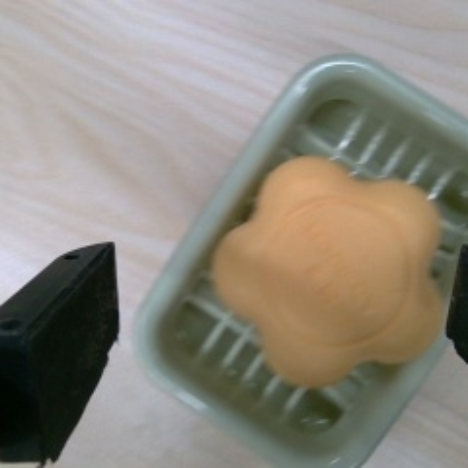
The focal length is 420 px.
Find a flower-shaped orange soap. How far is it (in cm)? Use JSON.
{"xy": [320, 266], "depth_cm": 11.2}
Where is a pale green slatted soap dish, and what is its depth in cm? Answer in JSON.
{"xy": [351, 116], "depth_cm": 14.3}
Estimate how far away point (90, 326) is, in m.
0.082
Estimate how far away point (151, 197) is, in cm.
16.8
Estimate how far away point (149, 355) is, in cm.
13.2
